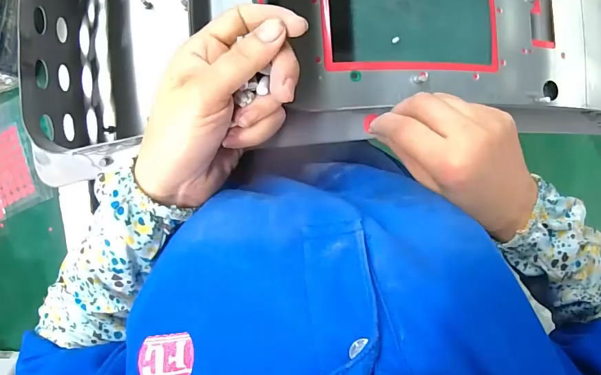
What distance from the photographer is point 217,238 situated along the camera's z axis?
0.684ft

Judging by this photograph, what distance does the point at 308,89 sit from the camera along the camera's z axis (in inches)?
16.04

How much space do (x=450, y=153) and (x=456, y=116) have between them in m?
0.024

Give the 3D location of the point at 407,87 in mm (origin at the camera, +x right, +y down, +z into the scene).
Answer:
(107, -107, 423)

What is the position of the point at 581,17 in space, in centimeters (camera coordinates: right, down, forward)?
(34.7, -24.2, 43.1)

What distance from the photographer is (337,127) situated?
1.015 feet

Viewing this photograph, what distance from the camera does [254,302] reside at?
0.617ft

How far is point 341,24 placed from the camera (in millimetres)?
493

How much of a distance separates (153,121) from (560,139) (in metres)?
1.652

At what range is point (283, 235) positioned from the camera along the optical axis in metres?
0.211

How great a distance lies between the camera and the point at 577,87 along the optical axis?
1.458ft

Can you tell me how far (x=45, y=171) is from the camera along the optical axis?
279 millimetres

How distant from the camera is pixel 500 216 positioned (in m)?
0.245

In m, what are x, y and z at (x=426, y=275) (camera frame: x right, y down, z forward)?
(0.061, 0.042, 0.195)
